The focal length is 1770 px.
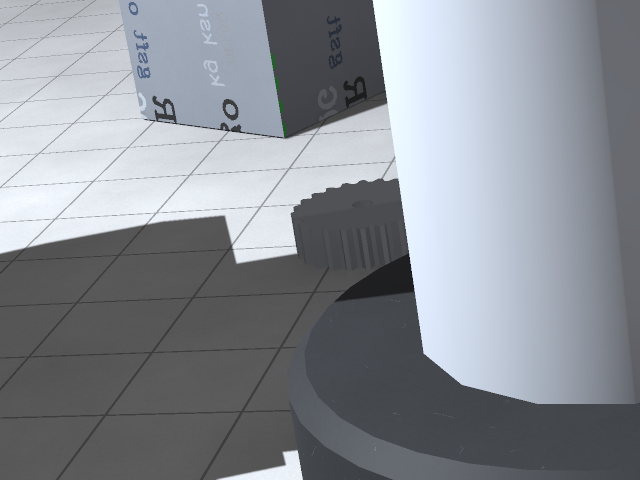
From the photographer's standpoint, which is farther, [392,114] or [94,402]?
[94,402]

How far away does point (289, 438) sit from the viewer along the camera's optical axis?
385 mm

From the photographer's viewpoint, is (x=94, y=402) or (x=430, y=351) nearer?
(x=430, y=351)

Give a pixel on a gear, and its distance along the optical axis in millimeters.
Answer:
[351, 226], 469 millimeters

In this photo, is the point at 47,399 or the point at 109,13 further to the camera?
the point at 109,13

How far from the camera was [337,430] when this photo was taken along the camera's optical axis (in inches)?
12.23

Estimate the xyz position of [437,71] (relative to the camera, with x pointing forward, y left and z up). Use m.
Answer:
(0.293, -0.019, 0.028)

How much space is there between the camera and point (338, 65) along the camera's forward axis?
60.3 centimetres

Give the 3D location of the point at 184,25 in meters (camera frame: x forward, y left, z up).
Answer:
(0.602, 0.046, 0.073)

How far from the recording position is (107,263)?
504 mm

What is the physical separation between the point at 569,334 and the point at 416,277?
37 mm

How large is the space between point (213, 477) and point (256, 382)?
0.147 ft

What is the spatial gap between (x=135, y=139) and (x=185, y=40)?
0.039 meters

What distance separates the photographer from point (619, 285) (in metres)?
0.292

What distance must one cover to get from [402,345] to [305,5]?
270 mm

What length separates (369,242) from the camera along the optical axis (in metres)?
0.468

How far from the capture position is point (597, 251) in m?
0.291

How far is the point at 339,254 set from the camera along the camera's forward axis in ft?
1.550
